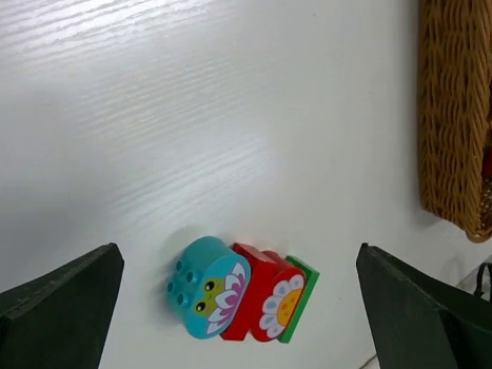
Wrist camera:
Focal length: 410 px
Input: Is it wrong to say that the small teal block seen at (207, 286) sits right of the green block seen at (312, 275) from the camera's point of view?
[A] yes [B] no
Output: [A] yes
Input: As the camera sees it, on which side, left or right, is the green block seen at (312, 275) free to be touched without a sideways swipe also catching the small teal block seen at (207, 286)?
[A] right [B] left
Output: [A] right
